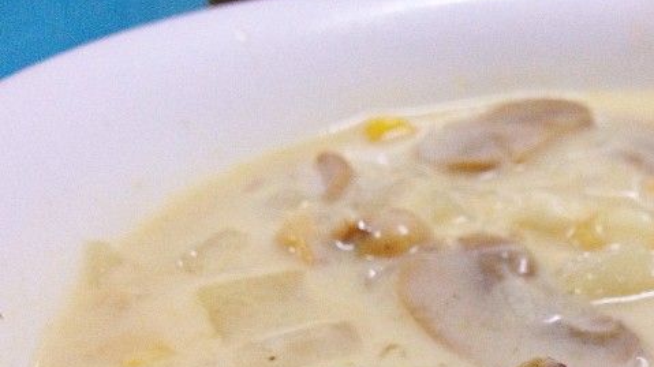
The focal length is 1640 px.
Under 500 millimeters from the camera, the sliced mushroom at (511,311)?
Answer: yes
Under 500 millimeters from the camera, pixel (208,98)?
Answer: yes
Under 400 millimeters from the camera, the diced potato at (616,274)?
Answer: yes
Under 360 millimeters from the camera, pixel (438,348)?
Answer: yes
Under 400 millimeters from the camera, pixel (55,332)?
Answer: yes
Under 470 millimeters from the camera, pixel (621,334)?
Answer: yes
